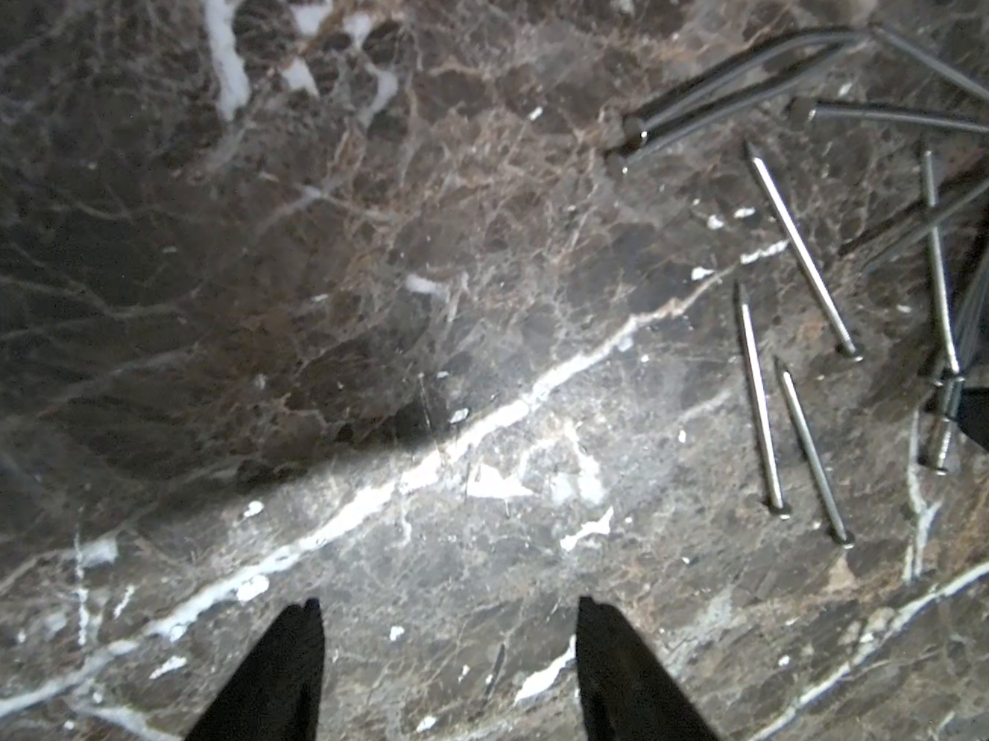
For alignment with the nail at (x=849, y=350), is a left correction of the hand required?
No
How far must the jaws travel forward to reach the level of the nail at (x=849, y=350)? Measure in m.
0.074
